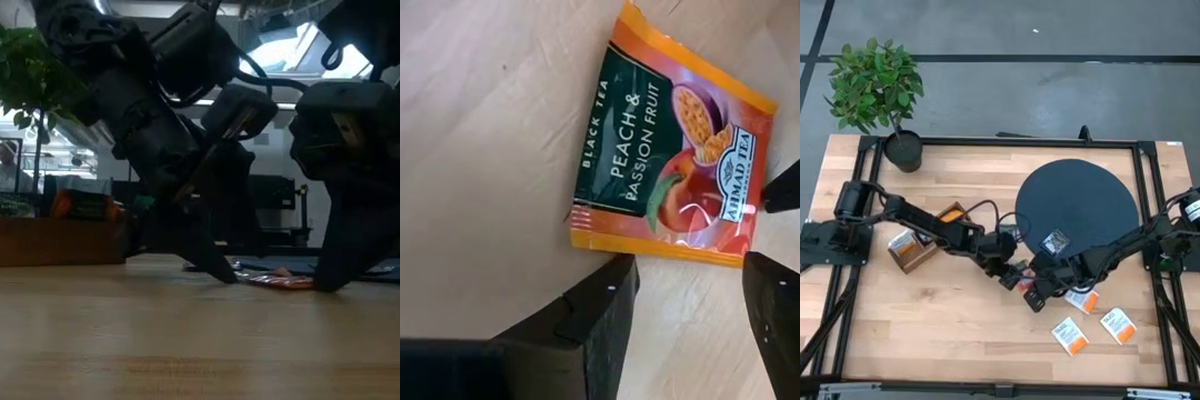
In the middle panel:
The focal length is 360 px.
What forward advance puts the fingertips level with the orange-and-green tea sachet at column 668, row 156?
0.011 m
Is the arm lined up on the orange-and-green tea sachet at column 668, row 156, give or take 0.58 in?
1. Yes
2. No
2.
